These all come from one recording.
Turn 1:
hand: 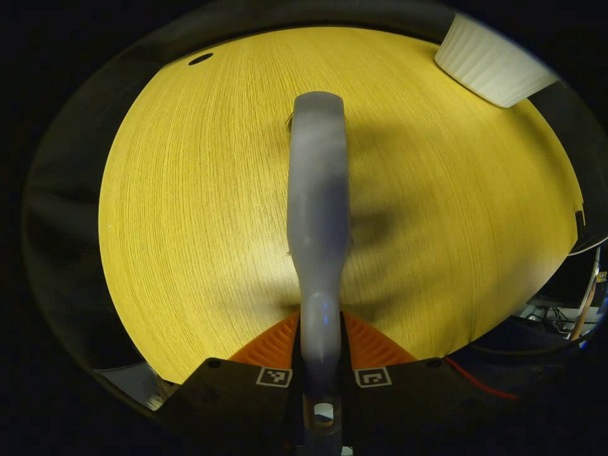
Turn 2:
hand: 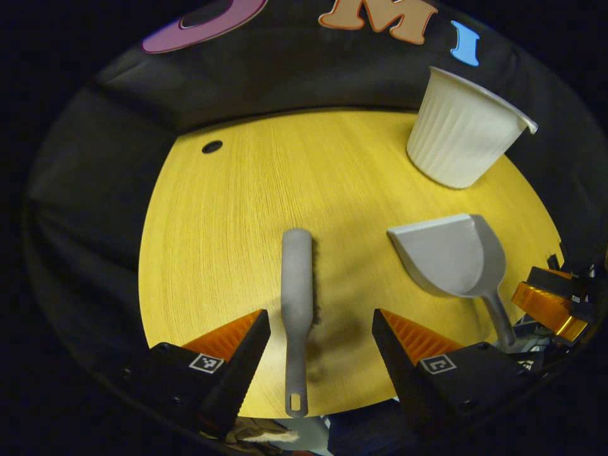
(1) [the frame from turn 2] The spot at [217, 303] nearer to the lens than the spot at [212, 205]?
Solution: yes
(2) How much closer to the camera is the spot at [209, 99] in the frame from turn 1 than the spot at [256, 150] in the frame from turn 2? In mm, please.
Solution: 219
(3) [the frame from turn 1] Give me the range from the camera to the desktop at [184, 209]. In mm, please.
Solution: 140
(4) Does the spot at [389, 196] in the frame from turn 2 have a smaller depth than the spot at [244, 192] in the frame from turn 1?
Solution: no
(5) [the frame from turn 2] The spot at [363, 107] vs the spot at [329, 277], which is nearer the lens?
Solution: spot at [329, 277]
